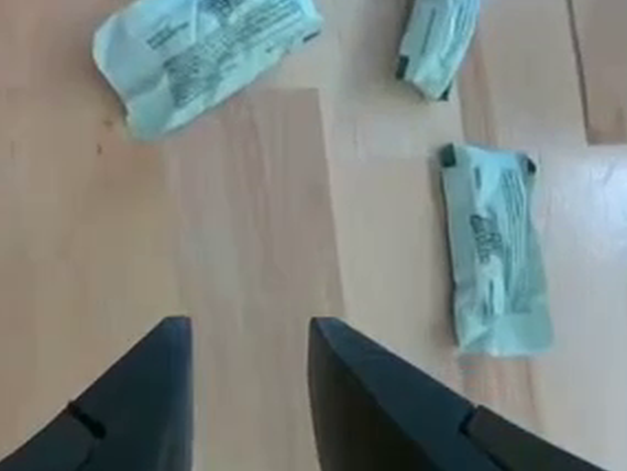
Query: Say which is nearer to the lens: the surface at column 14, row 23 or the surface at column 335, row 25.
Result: the surface at column 14, row 23
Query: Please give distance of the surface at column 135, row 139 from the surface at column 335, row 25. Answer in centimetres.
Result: 6.3cm
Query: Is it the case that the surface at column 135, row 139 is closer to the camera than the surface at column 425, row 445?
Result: no
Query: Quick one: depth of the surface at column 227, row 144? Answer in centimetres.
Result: 17.6cm
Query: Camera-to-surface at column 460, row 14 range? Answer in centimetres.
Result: 19.3cm
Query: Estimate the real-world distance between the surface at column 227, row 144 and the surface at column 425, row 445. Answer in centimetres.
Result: 11.7cm
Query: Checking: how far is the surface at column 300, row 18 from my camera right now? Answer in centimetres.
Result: 17.9cm
